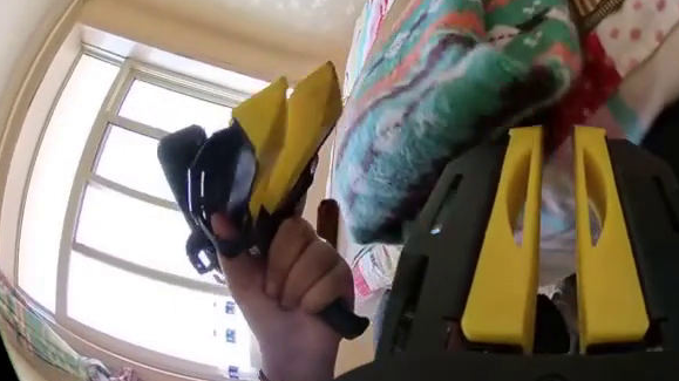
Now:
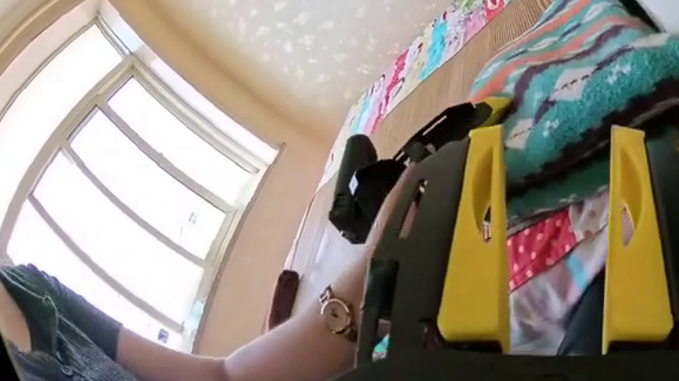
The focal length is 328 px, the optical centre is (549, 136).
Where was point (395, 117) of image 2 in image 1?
[396, 11]
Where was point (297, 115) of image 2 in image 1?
[304, 47]
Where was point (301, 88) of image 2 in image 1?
[301, 18]
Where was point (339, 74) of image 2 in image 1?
out of view
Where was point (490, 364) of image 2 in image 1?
on the gripper
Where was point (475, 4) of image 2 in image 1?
out of view
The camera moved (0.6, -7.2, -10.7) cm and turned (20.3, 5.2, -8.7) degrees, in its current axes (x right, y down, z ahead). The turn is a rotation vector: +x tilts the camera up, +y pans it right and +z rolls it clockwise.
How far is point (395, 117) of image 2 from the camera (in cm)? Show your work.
Same point in image 1: (396, 11)
Lens distortion: too large to triangulate
Depth by eye ≈ 118.8 cm
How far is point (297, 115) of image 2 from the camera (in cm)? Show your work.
Same point in image 1: (304, 47)
Lens distortion: too large to triangulate
Depth by eye ≈ 199.3 cm
